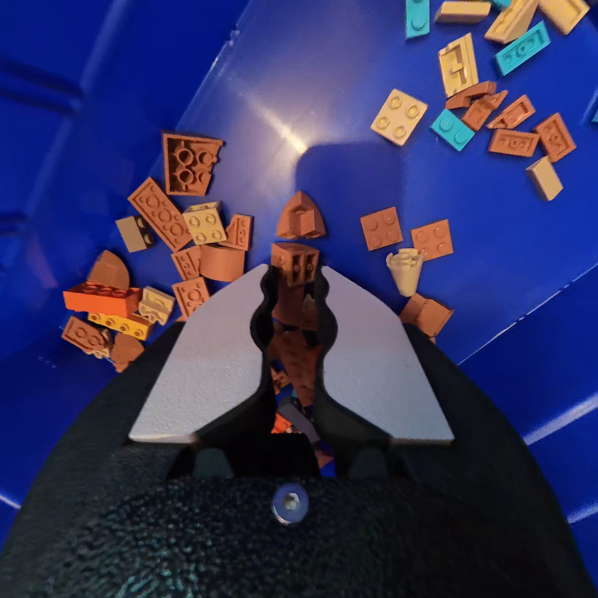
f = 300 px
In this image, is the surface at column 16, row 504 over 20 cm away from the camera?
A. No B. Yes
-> A.
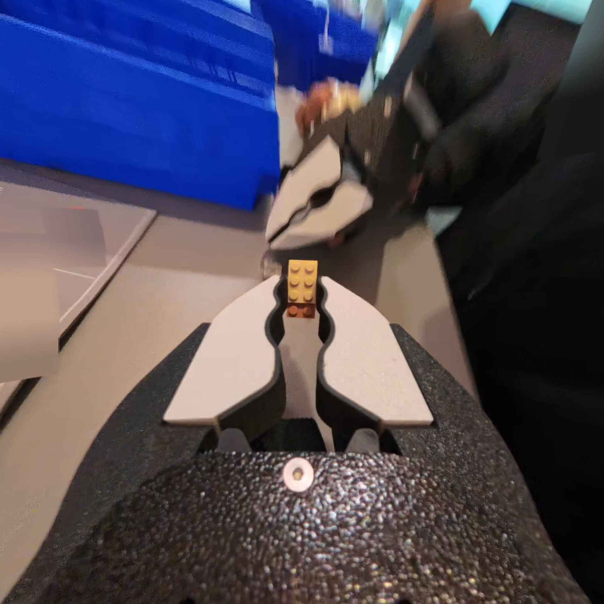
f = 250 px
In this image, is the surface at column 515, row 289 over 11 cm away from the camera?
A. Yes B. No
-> A.
